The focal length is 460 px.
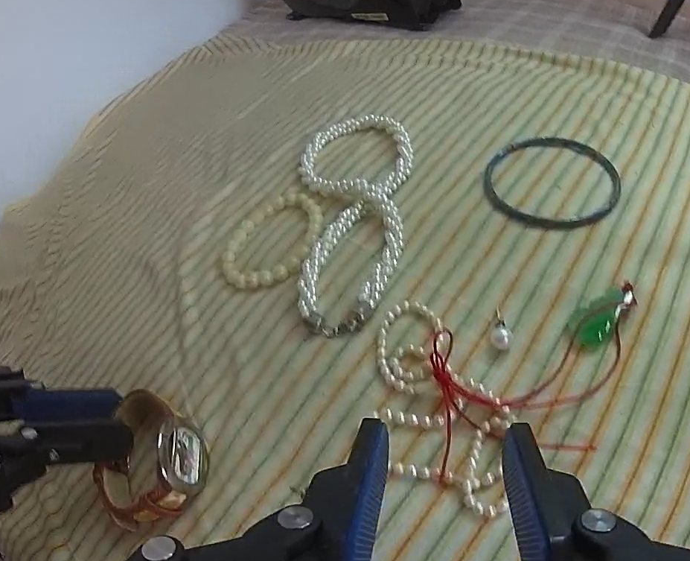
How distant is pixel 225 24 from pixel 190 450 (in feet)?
1.913

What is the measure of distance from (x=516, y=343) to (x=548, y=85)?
0.641 ft

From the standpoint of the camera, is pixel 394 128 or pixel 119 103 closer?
pixel 394 128

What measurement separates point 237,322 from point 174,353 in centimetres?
3.9

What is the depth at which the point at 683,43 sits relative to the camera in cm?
27.6

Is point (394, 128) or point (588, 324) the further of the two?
point (394, 128)

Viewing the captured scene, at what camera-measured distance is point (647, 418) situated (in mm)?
129

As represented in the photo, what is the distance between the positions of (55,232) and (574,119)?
16.38 inches

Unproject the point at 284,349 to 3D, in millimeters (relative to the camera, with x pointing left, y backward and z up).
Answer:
(27, -199, -30)

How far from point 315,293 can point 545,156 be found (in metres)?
0.140

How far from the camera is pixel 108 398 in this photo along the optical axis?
0.652 feet

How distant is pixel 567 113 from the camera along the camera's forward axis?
0.241 metres

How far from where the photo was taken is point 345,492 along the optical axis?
3.43 inches

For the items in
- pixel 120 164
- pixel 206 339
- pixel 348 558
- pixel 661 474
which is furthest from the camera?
pixel 120 164

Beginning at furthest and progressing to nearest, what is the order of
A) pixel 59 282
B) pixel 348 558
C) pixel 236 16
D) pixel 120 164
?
pixel 236 16, pixel 120 164, pixel 59 282, pixel 348 558

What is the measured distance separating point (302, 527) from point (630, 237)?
180 mm

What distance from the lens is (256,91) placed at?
1.218ft

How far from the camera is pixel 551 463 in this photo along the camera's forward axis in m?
0.134

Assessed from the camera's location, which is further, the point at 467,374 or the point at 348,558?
the point at 467,374

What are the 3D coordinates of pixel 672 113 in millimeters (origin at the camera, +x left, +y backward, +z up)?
(-195, -217, 110)

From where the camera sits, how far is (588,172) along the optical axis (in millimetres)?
206

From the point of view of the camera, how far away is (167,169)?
13.29 inches

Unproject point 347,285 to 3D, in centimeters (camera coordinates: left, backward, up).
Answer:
(-0.1, -20.8, -0.2)
